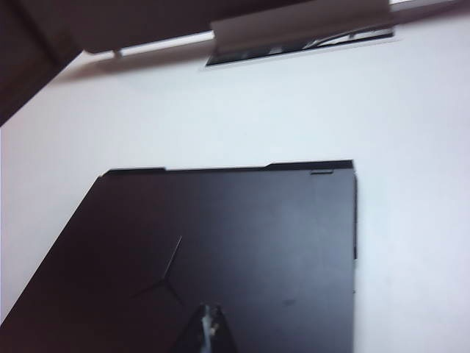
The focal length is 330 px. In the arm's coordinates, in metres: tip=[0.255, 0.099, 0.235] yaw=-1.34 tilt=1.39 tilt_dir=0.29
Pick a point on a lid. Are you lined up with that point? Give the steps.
Lid: at (243, 251)
Spot straight below the gripper: below the image
Error right in the image ≈ -0.054 m
Error up in the image ≈ 0.150 m
Image right, in the arm's axes = (cos(yaw), sin(yaw)) = (cos(-1.34), sin(-1.34)) = (0.229, -0.973)
Image up, in the arm's axes = (-sin(yaw), cos(yaw)) = (0.973, 0.229)
Move = error right · image right + error up · image up = -0.054 · (0.229, -0.973) + 0.150 · (0.973, 0.229) = (0.134, 0.087) m
Target = tip + move = (0.255, 0.099) + (0.134, 0.087) = (0.389, 0.186) m
Length of the move = √(0.134² + 0.087²) = 0.160 m
Lined up (within 0.02 m)? 0.160 ≥ 0.02, so no
